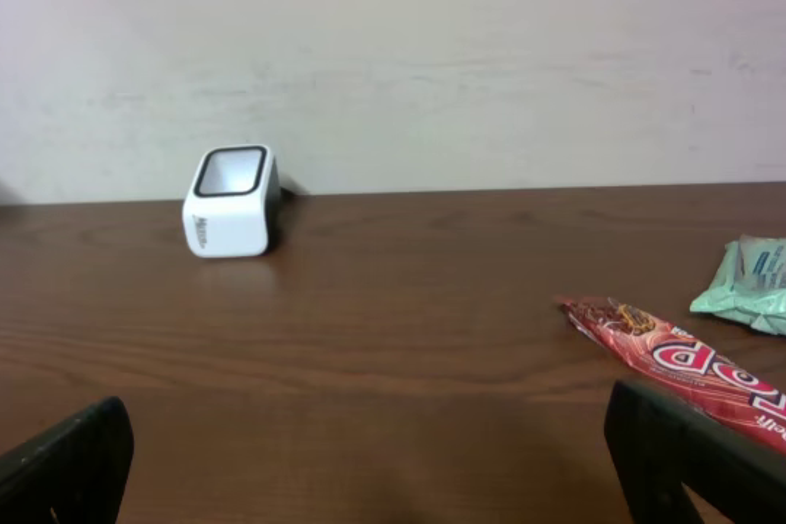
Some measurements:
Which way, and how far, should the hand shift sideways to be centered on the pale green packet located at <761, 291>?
Right 28.6 cm.

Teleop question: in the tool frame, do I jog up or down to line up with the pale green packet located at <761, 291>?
Down.

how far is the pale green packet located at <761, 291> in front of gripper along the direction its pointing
22.4 cm.

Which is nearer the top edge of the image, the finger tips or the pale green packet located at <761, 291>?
The pale green packet located at <761, 291>.

